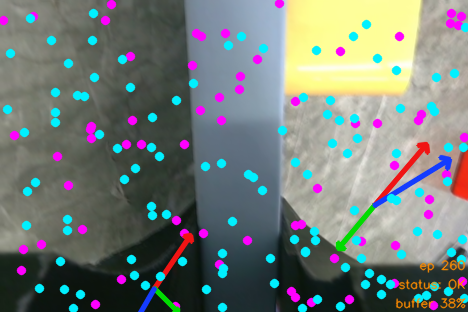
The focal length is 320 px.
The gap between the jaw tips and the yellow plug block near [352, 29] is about 3.4 inches.
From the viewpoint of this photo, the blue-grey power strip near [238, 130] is 3.5 inches away.
